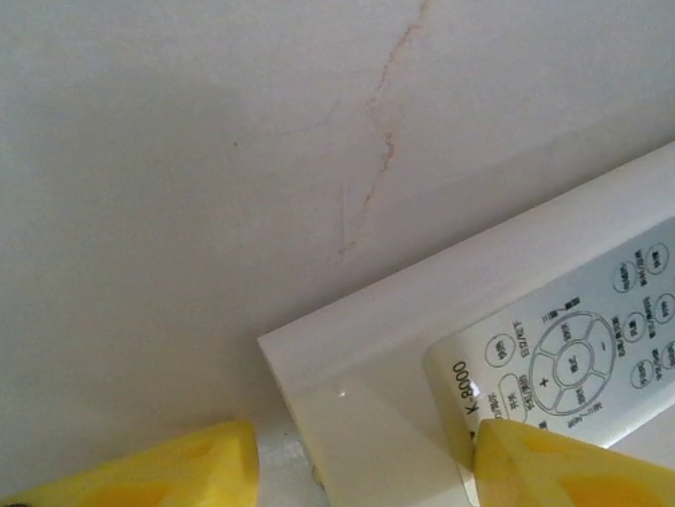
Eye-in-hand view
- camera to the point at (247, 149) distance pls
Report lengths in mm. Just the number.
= 86
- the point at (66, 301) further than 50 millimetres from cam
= Yes.
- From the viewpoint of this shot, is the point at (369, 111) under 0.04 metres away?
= No.
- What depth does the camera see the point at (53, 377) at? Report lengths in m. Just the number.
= 0.083
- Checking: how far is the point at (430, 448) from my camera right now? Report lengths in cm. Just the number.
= 9.0
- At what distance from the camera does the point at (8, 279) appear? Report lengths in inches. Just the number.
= 3.1
